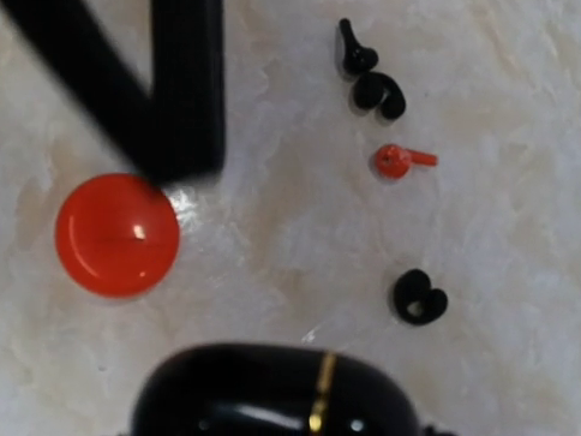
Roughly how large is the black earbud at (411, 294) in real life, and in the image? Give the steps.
True span ≈ 2.5 cm
Opposite edges: (397, 280), (436, 318)
Span in pixels = √((436 - 397)² + (318 - 280)²) = 54 px
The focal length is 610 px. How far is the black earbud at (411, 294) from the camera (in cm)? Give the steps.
Depth = focal length · true span / span in pixels = 610 · 2.5 / 54 = 28.2 cm
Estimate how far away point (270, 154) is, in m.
0.280
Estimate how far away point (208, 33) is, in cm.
10.5
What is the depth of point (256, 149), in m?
0.278
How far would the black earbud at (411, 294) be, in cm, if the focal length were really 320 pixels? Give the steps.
Depth = focal length · true span / span in pixels = 320 · 2.5 / 54 = 14.8 cm
